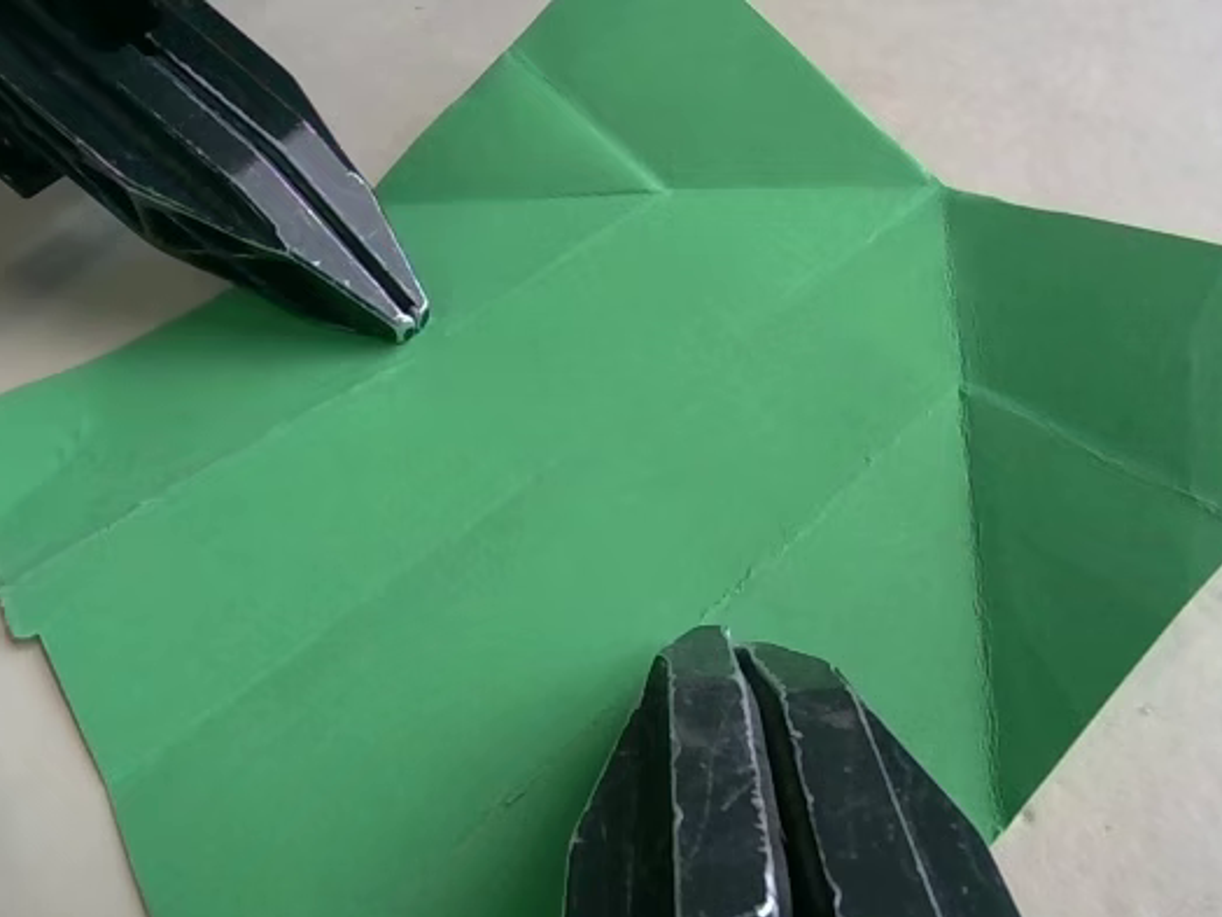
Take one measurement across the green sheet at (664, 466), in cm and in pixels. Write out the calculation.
Physical size ≈ 15.6 cm
Endpoints: (85, 728), (1172, 238)
Size in pixels = √((1172 - 85)² + (728 - 238)²) = 1192 px
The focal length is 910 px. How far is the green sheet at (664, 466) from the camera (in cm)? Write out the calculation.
Depth = focal length · physical size / size in pixels = 910 · 15.6 / 1192 = 11.9 cm
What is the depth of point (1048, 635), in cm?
10.5
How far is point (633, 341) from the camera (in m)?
0.135
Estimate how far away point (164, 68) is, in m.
0.129
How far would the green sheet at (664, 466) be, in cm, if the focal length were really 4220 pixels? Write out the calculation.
Depth = focal length · physical size / size in pixels = 4220 · 15.6 / 1192 = 55.2 cm
